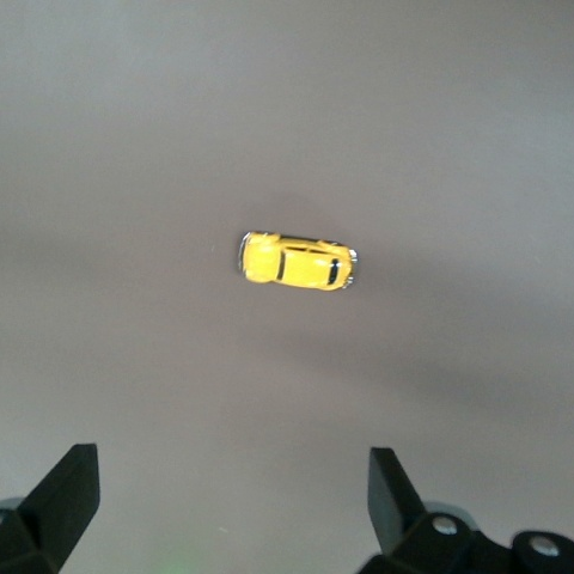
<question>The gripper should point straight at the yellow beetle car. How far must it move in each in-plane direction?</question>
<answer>Right by 4.1cm / up by 5.3cm.</answer>
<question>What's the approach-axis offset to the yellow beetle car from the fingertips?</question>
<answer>About 27.1cm.</answer>
